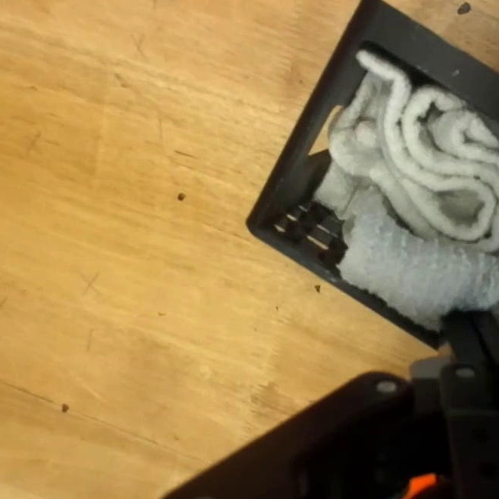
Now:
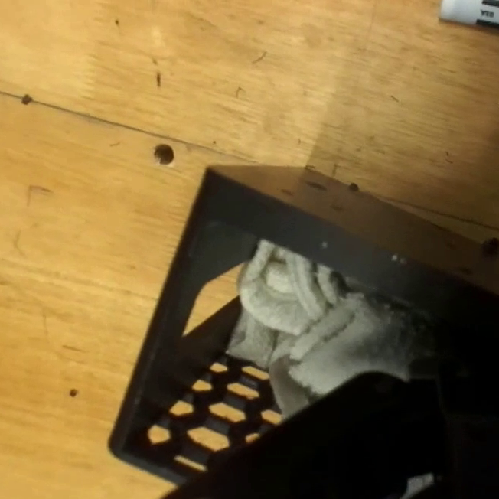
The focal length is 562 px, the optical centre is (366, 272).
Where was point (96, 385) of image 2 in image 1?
[202, 191]
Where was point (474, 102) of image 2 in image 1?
out of view
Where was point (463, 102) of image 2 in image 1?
out of view
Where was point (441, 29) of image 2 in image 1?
out of view
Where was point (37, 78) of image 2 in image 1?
out of view
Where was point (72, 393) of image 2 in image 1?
[180, 196]
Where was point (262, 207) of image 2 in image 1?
moved
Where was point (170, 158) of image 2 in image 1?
out of view
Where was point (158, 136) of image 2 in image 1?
out of view
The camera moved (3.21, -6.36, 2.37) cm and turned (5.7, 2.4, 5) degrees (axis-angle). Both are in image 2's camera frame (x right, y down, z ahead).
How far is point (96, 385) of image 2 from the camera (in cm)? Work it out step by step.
In image 1: (202, 191)
Lens distortion: small
With the camera's turn undone = (202, 191) rotated by (-5.7, -2.4, -5) degrees = (174, 262)
Disparity in y = 262 − 385 = -123 px
Pixels from centre = 262 − 272 = -10 px
Depth = (focal length × move down − pixels from centre × move ahead) / disparity = (562 × (-6.36) − (-10) × 2.37) / (-123) = (-3574.32 − (-23.7)) / (-123) = -3550.62 / (-123) = 28.9 cm
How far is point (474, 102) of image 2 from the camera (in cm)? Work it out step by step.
In image 1: out of view, so can't triangulate
Depth by eye ≈ 24.5 cm
